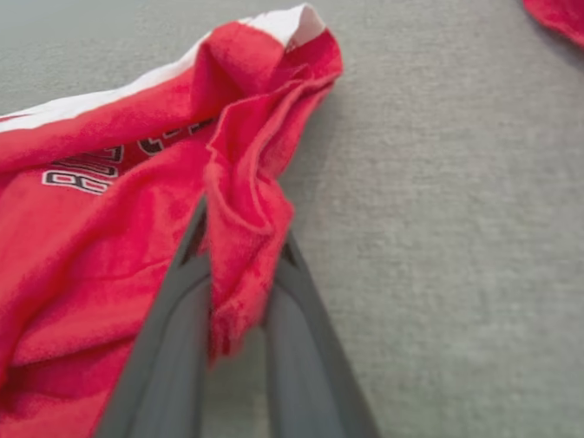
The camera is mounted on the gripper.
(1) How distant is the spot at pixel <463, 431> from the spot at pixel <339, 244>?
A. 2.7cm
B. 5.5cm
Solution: B.
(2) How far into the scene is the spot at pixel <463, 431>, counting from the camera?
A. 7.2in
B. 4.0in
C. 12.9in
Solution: B.
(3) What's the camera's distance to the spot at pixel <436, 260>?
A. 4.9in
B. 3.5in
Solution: A.
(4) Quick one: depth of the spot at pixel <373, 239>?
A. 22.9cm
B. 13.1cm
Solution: B.
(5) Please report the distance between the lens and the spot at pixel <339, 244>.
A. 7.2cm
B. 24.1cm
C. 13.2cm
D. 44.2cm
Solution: C.
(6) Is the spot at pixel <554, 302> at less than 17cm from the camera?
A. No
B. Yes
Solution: B.
